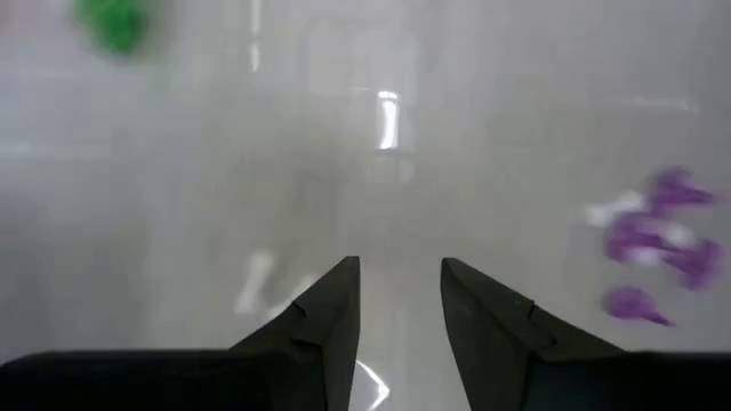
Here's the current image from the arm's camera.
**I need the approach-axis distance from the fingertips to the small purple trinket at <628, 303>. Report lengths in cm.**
4.6 cm

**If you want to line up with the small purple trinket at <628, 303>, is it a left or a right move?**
right

